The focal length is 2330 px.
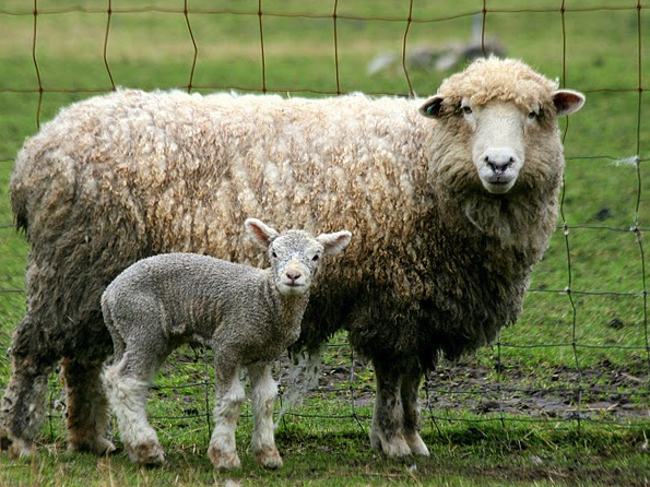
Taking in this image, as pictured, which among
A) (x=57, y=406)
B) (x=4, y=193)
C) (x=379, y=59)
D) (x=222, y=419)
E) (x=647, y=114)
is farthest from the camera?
(x=379, y=59)

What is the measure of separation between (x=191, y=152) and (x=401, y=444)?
1.76m

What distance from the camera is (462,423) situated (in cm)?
1244

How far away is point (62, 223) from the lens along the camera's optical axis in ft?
36.4

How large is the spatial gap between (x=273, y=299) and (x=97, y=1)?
3845cm

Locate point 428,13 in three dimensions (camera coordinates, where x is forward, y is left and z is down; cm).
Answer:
(4562, -203, -451)

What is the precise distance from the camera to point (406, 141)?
11.5m

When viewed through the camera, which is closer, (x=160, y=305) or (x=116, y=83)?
(x=160, y=305)

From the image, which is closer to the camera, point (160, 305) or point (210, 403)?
point (160, 305)

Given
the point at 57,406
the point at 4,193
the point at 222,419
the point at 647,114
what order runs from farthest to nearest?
the point at 647,114, the point at 4,193, the point at 57,406, the point at 222,419

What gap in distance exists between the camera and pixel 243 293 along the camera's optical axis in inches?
398

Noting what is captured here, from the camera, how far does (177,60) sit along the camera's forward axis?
35.6 m

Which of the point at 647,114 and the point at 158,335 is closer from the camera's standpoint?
the point at 158,335

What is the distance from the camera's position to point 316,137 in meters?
11.4

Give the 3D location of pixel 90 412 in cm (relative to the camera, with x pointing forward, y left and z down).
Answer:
(1151, 116, 84)

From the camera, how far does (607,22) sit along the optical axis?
41.2 meters

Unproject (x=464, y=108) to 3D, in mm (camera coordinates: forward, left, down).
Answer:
(10904, -655, -632)

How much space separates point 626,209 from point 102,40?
20465 mm

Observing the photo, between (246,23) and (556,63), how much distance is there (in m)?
13.7

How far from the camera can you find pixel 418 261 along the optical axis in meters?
11.1

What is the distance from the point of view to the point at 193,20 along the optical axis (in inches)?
1791

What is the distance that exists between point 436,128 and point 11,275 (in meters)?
7.02

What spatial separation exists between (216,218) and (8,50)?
26298mm
